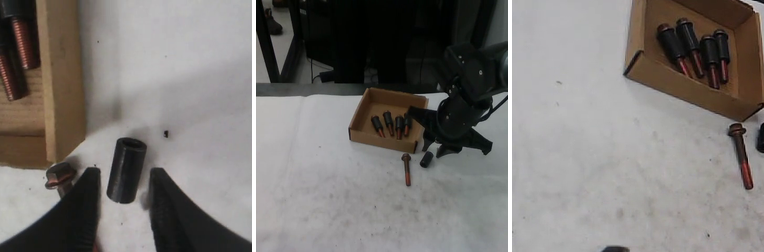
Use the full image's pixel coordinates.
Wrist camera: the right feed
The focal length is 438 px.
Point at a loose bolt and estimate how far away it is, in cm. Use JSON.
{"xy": [742, 154], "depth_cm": 46.8}
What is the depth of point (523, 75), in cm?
38.2
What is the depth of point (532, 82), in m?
0.383
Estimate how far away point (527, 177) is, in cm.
34.1
